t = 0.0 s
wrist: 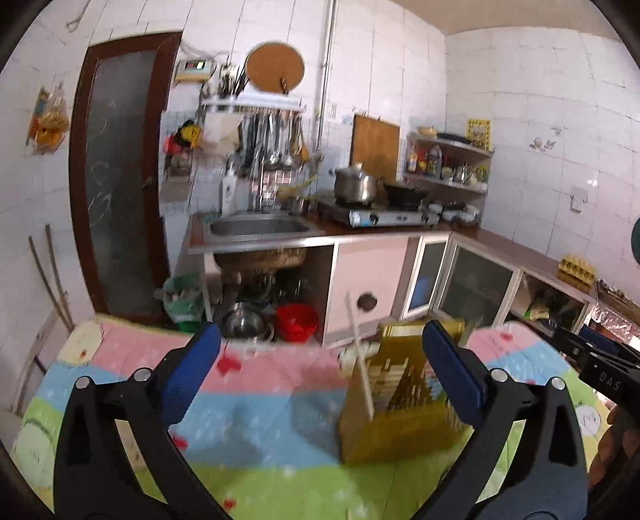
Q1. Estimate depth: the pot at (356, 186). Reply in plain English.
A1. It's 126.6 centimeters away.

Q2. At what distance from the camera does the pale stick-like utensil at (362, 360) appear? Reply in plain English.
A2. The pale stick-like utensil at (362, 360) sits about 22.6 centimeters away.

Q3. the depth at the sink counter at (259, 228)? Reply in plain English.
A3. Around 111.0 centimeters.

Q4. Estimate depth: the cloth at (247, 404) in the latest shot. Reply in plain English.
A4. Maybe 28.2 centimeters.

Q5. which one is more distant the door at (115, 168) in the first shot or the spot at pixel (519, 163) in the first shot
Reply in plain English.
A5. I'd go with the spot at pixel (519, 163) in the first shot.

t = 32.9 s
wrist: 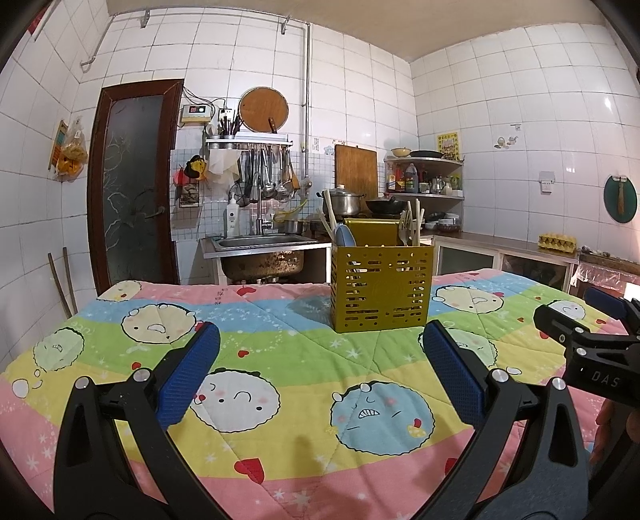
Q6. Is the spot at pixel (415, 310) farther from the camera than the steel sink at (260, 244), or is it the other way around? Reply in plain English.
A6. My answer is the steel sink at (260, 244).

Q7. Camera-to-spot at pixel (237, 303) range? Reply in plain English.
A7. Close to 44.1 centimeters.

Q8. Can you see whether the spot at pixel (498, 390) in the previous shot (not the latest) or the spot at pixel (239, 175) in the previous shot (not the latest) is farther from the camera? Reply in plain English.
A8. The spot at pixel (239, 175) in the previous shot (not the latest).

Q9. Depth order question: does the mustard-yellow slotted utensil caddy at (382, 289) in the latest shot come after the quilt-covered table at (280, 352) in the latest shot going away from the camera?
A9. Yes

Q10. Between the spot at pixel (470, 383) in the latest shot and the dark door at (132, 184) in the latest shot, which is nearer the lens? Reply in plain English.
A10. The spot at pixel (470, 383) in the latest shot, it seems.

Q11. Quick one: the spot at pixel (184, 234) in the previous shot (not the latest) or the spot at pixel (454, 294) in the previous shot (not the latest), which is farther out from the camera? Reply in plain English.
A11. Looks like the spot at pixel (454, 294) in the previous shot (not the latest).

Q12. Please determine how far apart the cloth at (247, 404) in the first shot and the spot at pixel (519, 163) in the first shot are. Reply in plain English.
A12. Estimated: 219.7 centimeters.

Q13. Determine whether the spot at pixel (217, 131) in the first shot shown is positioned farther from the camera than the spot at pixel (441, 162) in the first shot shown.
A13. No

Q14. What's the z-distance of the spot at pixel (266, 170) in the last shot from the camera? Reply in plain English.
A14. 155.0 centimeters or so.

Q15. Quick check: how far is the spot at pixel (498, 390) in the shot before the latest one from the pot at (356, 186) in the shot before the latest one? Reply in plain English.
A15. I get 128.3 centimeters.

